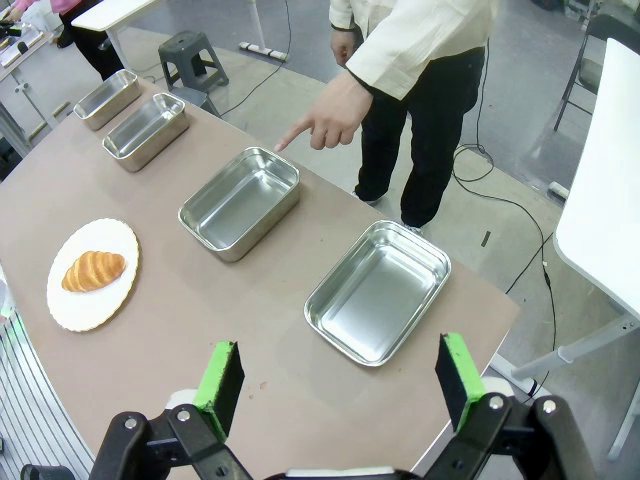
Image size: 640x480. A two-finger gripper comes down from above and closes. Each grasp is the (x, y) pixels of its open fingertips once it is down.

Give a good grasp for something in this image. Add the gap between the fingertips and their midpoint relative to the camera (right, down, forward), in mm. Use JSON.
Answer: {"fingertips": [[338, 249], [362, 279]], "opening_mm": 57, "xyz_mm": [41, 24, 500]}

